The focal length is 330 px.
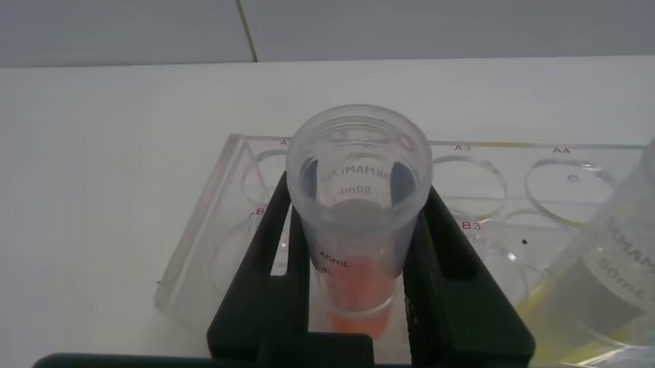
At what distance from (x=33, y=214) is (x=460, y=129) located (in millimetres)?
321

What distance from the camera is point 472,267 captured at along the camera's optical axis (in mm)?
80

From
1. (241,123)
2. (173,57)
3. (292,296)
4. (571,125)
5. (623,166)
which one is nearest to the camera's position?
(292,296)

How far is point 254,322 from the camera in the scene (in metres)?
0.067

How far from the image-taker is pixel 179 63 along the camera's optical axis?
1.090 feet

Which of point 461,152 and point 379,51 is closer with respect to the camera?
point 461,152

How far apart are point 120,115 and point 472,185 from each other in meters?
0.311

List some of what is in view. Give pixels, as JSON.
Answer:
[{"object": "clear rack", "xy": [205, 255]}]

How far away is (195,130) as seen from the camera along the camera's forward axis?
282 mm

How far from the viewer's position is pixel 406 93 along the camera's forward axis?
27.2 cm

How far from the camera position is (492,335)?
0.212 feet

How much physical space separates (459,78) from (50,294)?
1.078 ft

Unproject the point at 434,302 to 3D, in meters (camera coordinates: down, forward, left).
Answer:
(0.025, 0.073, -0.024)

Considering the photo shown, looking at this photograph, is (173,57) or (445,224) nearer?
(445,224)

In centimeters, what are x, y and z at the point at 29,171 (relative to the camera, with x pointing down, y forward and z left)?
(-1.4, 27.6, 24.9)

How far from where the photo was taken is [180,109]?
11.90 inches

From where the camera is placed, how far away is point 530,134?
0.756ft

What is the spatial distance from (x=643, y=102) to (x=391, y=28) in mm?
190
